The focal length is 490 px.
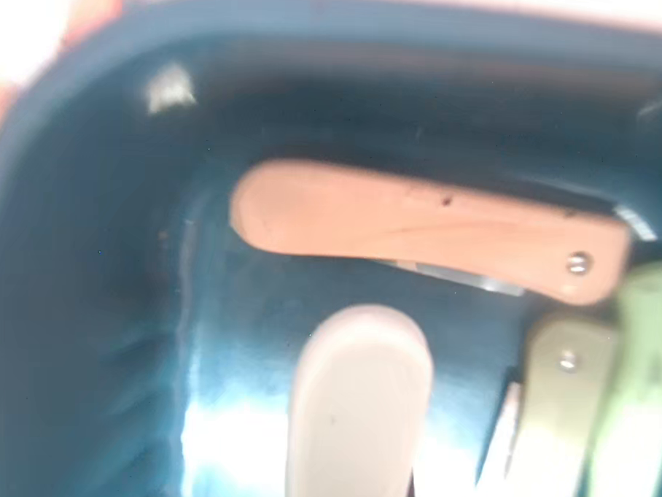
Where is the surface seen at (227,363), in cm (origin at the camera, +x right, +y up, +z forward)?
(-3.0, -3.2, 14.3)

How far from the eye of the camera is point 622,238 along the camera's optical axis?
11.9 cm

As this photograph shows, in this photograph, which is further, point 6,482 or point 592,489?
point 592,489

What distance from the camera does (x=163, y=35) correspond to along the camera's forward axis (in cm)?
8.4

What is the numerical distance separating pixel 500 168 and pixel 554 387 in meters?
0.057

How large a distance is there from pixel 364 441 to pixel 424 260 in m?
0.059

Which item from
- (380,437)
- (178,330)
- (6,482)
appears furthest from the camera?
(178,330)

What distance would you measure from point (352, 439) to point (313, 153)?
0.254ft

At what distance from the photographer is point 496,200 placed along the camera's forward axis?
0.409 ft

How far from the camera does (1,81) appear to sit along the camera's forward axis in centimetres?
14.9

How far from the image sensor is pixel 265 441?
145 millimetres

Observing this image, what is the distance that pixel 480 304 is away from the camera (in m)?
0.135

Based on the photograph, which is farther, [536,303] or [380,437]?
[536,303]

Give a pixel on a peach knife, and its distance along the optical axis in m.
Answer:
[428, 233], 0.127 m

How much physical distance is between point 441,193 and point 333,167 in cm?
2.9

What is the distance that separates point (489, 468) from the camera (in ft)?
0.449

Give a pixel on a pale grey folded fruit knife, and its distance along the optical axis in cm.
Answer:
(356, 430), 7.8 cm

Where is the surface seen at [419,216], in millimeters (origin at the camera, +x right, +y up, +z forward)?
(23, 7, 126)

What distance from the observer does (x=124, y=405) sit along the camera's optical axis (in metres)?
0.130
